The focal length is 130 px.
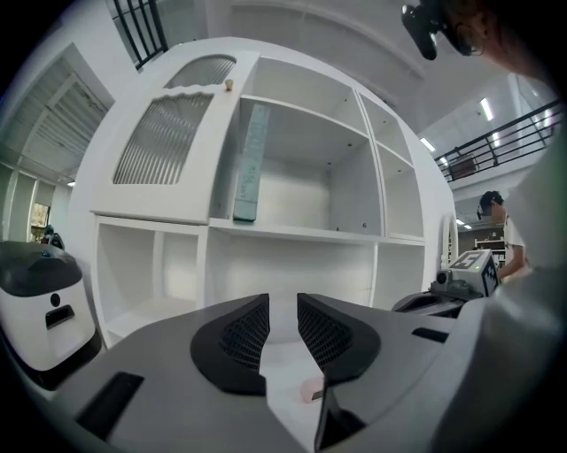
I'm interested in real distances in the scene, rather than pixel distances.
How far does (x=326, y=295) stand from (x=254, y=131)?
0.628m

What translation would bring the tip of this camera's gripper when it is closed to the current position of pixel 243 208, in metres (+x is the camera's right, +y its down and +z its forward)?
(-0.070, -0.083, 0.093)

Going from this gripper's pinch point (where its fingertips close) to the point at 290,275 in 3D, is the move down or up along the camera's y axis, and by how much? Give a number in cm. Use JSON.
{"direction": "down", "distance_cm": 14.0}

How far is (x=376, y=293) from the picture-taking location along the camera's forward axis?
55.3 cm

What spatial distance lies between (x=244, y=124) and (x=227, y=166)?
0.172 metres

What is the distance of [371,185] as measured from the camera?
0.339 m

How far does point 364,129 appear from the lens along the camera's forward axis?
34.8 centimetres

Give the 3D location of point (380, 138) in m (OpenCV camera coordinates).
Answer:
(0.538, -0.493, 0.561)

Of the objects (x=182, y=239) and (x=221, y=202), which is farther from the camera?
(x=182, y=239)

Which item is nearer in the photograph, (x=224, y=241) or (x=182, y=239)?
(x=224, y=241)

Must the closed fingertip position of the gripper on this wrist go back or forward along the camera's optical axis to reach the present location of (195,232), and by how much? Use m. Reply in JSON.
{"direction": "forward", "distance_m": 0.085}

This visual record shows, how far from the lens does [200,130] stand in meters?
0.200

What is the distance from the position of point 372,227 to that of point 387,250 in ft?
1.127

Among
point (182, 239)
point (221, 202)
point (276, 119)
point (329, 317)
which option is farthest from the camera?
point (182, 239)

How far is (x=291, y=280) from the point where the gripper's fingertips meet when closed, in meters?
0.437

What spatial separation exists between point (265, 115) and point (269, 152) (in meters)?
0.246

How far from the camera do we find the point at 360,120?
0.362 metres

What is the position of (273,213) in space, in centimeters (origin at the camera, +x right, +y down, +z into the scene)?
(-3.6, -5.0, 48.7)

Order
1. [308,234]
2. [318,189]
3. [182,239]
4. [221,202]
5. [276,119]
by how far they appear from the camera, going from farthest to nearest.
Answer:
[318,189]
[182,239]
[276,119]
[221,202]
[308,234]

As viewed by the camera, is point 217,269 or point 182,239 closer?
point 217,269

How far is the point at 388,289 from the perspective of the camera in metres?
0.497

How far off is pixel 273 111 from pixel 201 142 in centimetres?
21.5

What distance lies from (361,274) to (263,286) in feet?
1.565

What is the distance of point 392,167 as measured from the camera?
17.45 inches

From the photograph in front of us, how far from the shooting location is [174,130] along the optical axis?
21.7 centimetres

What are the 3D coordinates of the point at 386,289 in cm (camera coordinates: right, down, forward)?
(49.1, 29.7, 50.7)

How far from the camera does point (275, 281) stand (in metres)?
0.502
